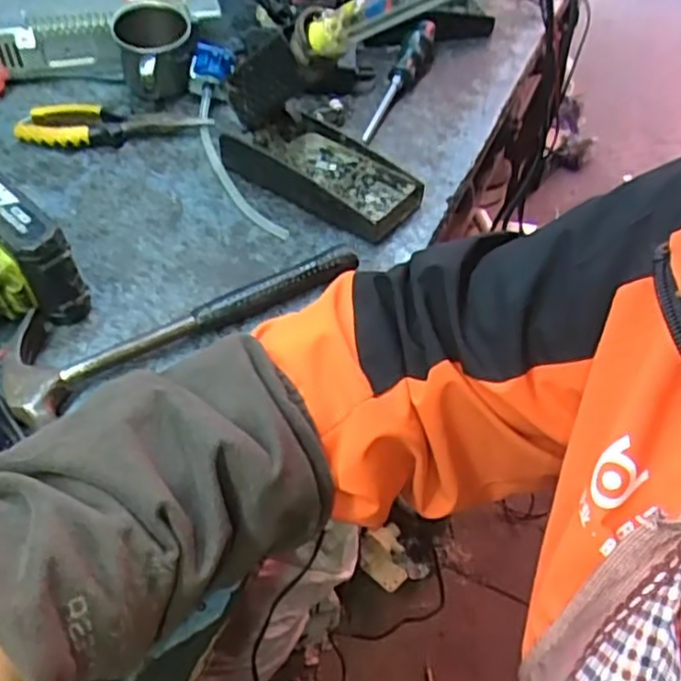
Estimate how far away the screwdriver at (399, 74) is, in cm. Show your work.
Edges: (422, 20), (368, 144)
Actual size parallel to the image plane ≈ 13.5 cm
Size in the image = √((422 − 368)² + (144 − 20)²) = 135 px
Focal length ≈ 710 px
Depth = focal length × actual size / size in the image = 710 × 13.5 / 135 = 71.0 cm
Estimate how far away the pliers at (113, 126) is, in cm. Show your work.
Edges: (13, 126), (213, 125)
Actual size parallel to the image plane ≈ 17.9 cm
Size in the image = √((213 − 13)² + (126 − 125)²) = 200 px
Depth = focal length × actual size / size in the image = 710 × 17.9 / 200 = 63.5 cm
